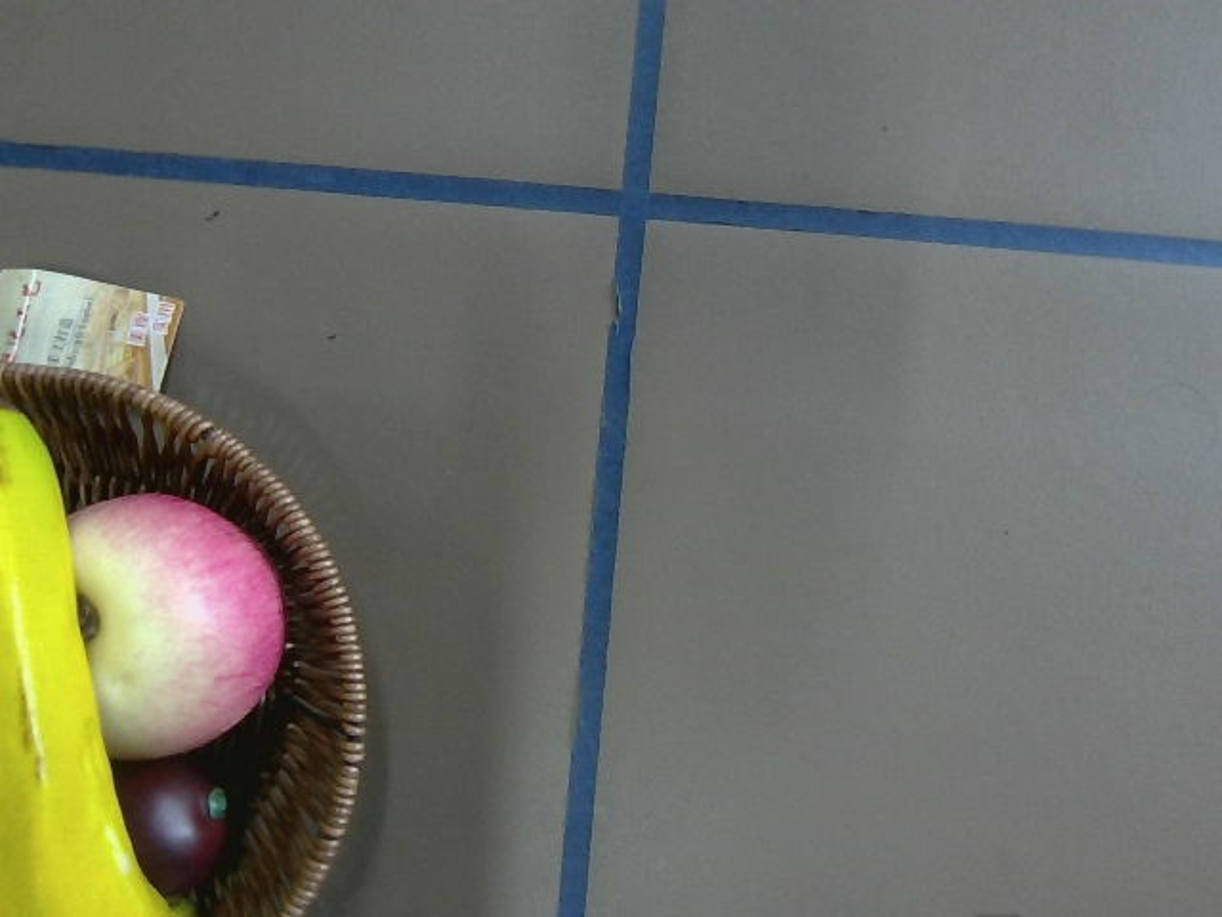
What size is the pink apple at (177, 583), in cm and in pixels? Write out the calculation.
Actual span ≈ 7.9 cm
Edge pixels: (163, 496), (205, 742)
Span in pixels = √((205 - 163)² + (742 - 496)²) = 250 px
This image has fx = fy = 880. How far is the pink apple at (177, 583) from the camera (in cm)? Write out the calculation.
Distance from the camera = focal length × actual span / span in pixels = 880 × 7.9 / 250 = 27.8 cm
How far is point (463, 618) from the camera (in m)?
0.34
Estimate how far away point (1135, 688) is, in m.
0.34
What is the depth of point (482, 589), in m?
0.34
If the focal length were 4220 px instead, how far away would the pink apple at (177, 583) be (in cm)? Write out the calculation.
Distance from the camera = focal length × actual span / span in pixels = 4220 × 7.9 / 250 = 133.4 cm
